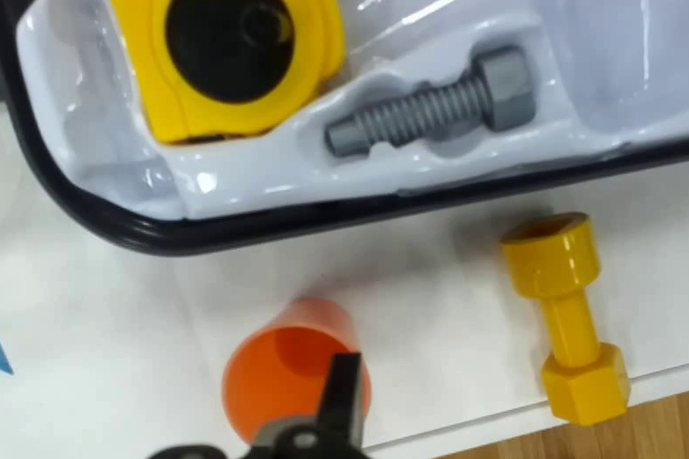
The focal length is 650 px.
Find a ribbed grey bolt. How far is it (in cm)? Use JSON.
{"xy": [429, 109], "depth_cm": 16.4}
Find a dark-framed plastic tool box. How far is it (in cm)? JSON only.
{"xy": [402, 205], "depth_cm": 17.6}
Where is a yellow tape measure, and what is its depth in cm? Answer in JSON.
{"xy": [235, 57], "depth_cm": 15.6}
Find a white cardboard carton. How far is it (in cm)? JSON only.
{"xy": [146, 357], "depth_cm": 23.0}
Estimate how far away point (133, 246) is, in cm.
17.5
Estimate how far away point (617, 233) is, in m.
0.226
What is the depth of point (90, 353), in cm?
22.9
